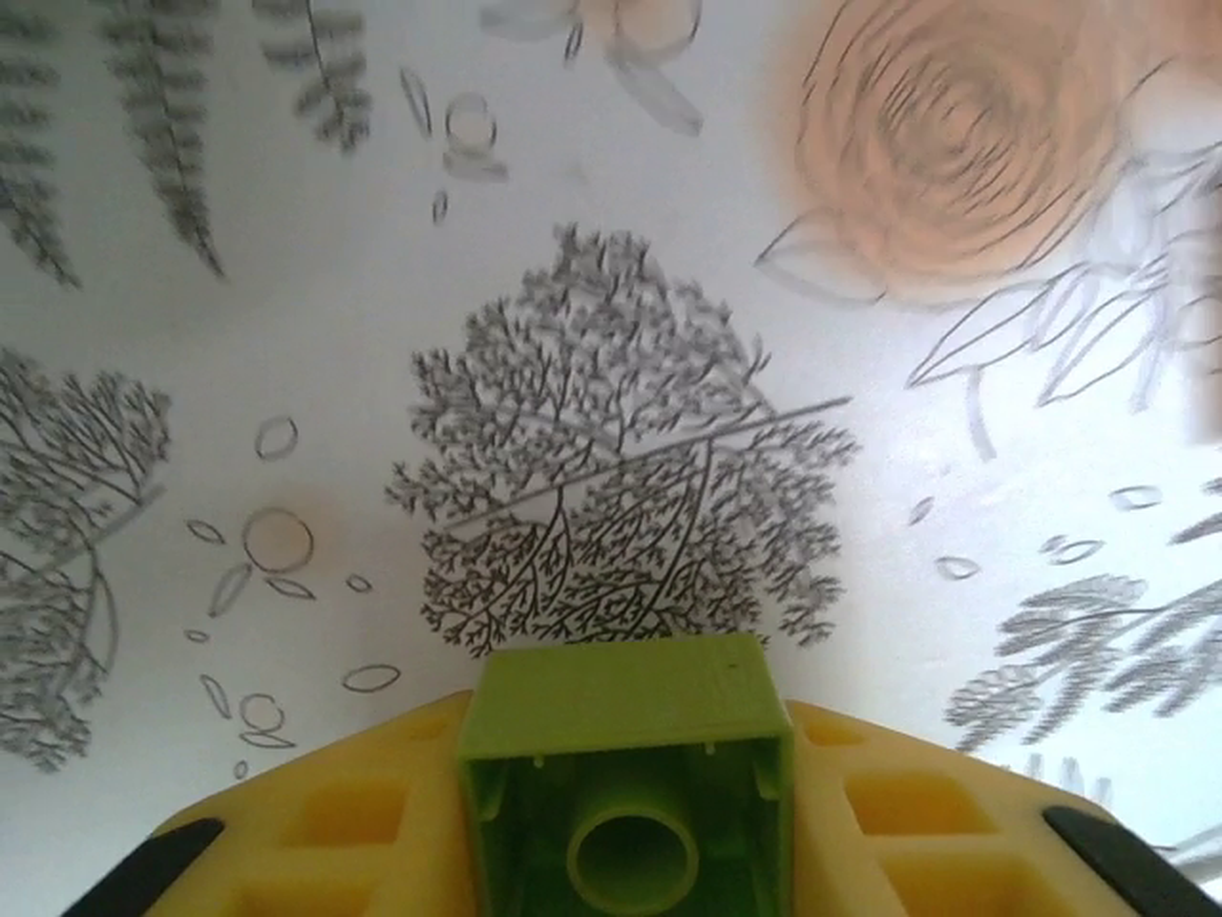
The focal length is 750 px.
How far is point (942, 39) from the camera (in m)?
0.08
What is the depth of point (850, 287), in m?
0.09
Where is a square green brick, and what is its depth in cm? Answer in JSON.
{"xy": [625, 765], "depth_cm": 8.1}
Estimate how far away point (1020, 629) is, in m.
0.10
